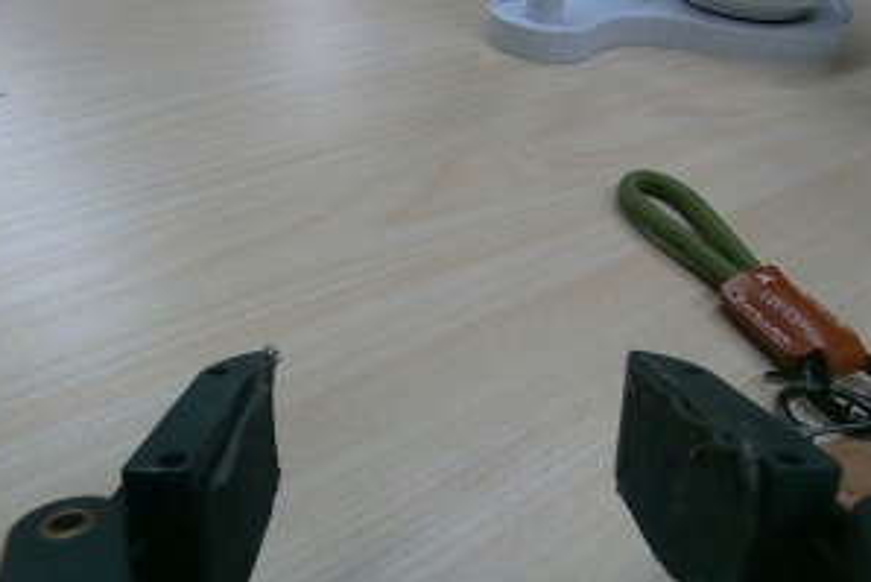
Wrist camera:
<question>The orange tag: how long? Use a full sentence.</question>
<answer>The longest visible dimension of the orange tag is 0.041 metres.</answer>
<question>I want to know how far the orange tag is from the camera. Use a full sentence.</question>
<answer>Along the camera's viewing axis, the orange tag is 0.180 metres out.</answer>
